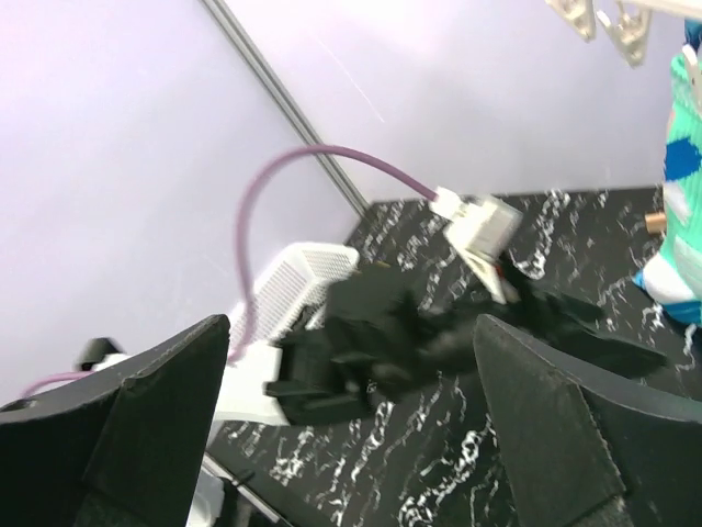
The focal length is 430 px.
### How far off is the spot at pixel column 280, row 403 from the spot at pixel column 333, row 195, in m? Roughly is fine. Number only.
0.87

### Estimate, in the real 3D scene, the distance from the spot at pixel column 211, row 144 to the spot at pixel column 645, row 78. Answer in m. Roughly is fine. Number only.
0.78

### Estimate the true distance between the spot at pixel column 565, row 396 and the spot at pixel column 75, row 311. Answer in m. Roughly is fine. Number only.
0.88

### From the camera, how far is the spot at pixel column 280, row 403, in m? Roughly is fine. Number only.
0.35

### How much further away from here is the spot at pixel column 333, row 195 than the spot at pixel column 522, row 187, in m? Roughly is fine. Number only.
0.28

### what depth is the spot at pixel column 565, row 396 at
Answer in m. Roughly is fine. Number only.
0.08

